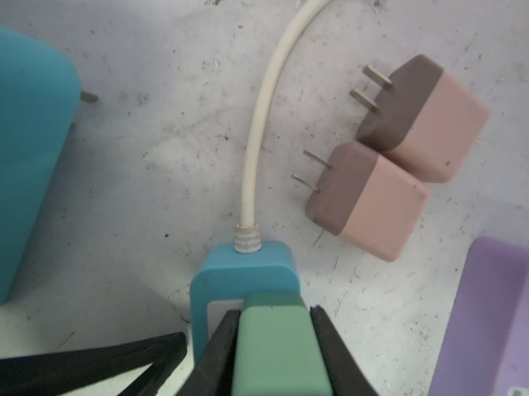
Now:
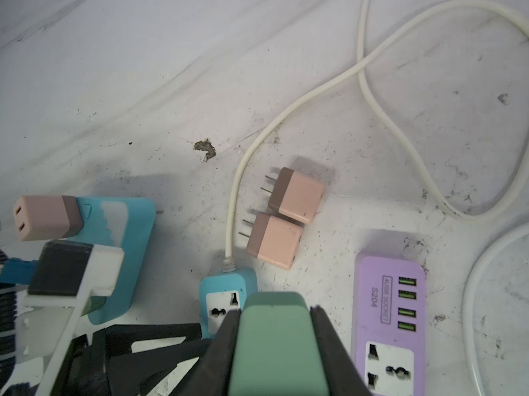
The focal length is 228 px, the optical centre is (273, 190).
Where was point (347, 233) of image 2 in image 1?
[468, 204]
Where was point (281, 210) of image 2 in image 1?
[401, 148]
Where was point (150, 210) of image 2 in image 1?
[62, 83]
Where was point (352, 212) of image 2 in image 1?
[483, 172]
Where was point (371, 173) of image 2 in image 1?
[526, 111]
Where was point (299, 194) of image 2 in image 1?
[450, 121]
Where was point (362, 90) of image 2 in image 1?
out of view
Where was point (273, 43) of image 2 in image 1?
out of view
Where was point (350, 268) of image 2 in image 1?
[459, 259]
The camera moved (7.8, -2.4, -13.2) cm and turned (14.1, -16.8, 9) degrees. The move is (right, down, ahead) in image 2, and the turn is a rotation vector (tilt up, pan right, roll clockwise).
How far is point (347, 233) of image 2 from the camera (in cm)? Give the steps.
Same point in image 1: (468, 204)
Lens distortion: small
With the camera's turn undone = (468, 204) rotated by (-14.1, 16.8, -9) degrees = (646, 228)
Shift in x = 646 − 347 = 299 px
Pixels from centre = 646 − 273 = 373 px
Depth = (focal length × move right − pixels from centre × move ahead) ÷ shift = (228 × 7.8 − 373 × (-13.2)) ÷ 299 = (1778.4 − (-4923.6)) ÷ 299 = 6702 ÷ 299 = 22.4 cm
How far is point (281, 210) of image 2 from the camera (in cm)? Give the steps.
Same point in image 1: (401, 148)
Lens distortion: small
With the camera's turn undone = (401, 148) rotated by (-14.1, 16.8, -9) degrees = (497, 172)
Shift in x = 497 − 281 = 216 px
Pixels from centre = 497 − 273 = 224 px
Depth = (focal length × move right − pixels from centre × move ahead) ÷ shift = (228 × 7.8 − 224 × (-13.2)) ÷ 216 = (1778.4 − (-2956.8)) ÷ 216 = 4735.2 ÷ 216 = 21.9 cm
